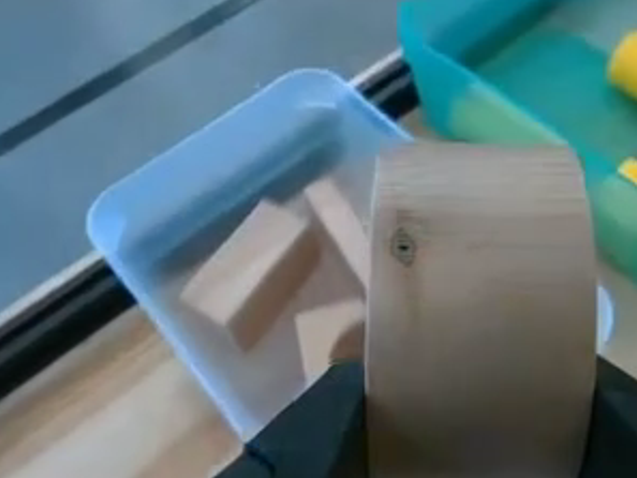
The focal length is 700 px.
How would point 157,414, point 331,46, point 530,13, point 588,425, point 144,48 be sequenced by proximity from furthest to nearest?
point 144,48
point 331,46
point 530,13
point 157,414
point 588,425

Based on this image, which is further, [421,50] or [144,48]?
[144,48]

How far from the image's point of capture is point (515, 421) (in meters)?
0.088

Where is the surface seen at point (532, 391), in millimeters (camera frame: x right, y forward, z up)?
(28, 87, -20)

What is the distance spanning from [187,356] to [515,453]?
20.1 centimetres

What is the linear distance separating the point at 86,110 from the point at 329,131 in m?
1.482

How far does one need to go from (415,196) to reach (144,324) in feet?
0.856

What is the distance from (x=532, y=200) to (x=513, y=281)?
0.043ft

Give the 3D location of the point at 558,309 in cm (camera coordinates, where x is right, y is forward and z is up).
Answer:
(3.2, 8.8, -0.9)

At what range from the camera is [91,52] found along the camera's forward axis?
1.826m

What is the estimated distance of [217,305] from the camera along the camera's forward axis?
0.299 m

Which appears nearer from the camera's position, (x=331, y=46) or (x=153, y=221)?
(x=153, y=221)

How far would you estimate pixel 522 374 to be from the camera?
87 millimetres

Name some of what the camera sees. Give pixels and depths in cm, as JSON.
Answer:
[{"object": "tan rounded block", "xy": [477, 320], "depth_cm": 8.9}]

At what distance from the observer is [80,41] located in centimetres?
185.8

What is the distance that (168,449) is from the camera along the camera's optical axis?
29.7 cm

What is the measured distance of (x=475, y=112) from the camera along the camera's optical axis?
1.037 feet

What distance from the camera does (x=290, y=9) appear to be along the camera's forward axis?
1.782 m
